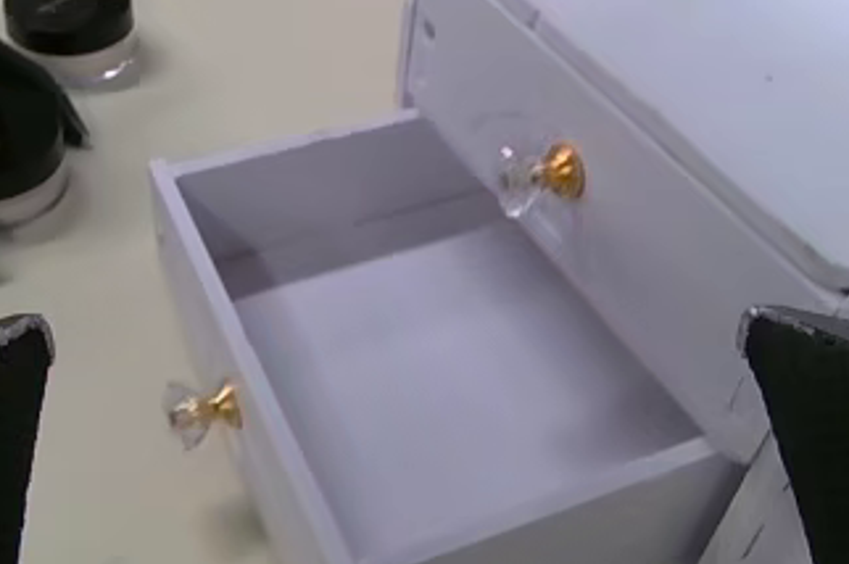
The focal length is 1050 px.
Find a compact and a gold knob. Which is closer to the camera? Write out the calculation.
Compact: at (64, 17), depth ≈ 42.1 cm
Gold knob: at (193, 412), depth ≈ 25.9 cm
Compare the depths: 25.9 < 42.1
Closer to the camera: gold knob
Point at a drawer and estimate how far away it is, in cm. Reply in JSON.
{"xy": [457, 451], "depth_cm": 28.7}
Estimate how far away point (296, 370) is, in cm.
30.8
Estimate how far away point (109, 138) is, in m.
0.40
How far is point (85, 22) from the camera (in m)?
0.42
